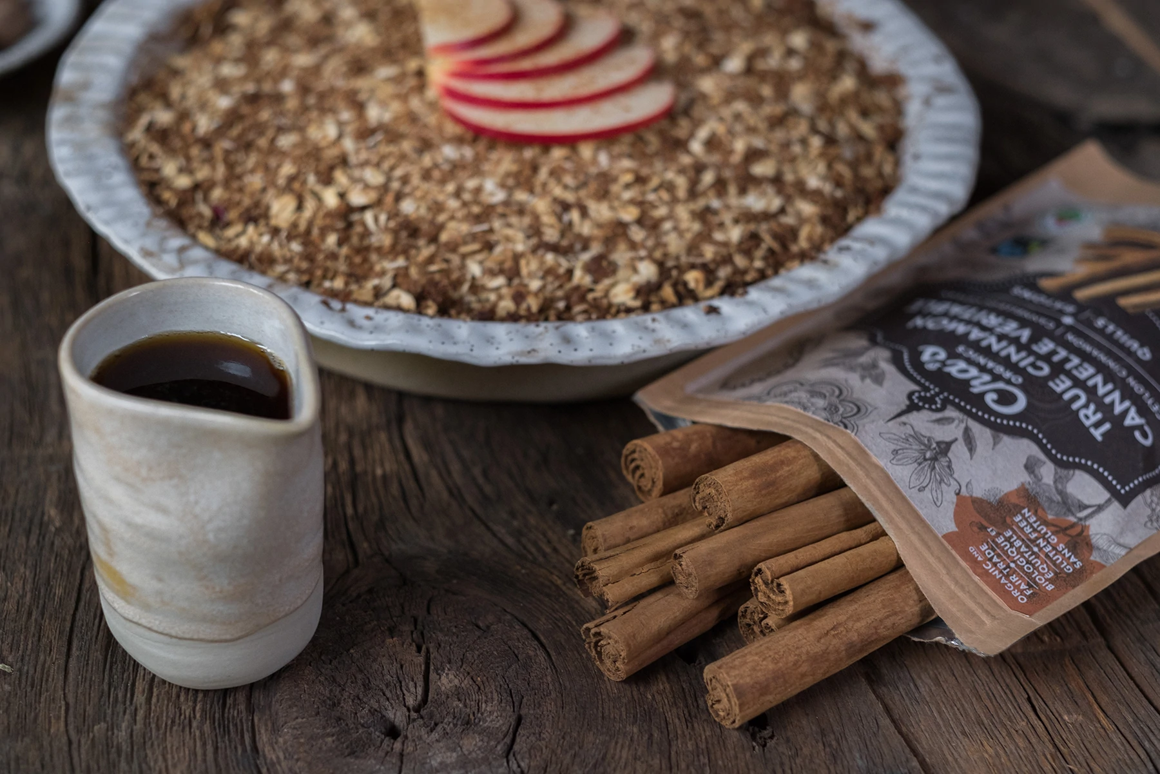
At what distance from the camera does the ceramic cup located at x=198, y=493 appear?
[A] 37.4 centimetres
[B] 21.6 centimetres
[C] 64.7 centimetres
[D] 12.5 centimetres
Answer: [A]
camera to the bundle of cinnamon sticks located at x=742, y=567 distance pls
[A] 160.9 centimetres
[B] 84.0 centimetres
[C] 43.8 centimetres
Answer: [C]
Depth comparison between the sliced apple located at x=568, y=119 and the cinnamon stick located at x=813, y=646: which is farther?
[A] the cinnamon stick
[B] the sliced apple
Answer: [B]
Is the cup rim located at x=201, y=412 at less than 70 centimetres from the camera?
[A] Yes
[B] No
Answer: [A]
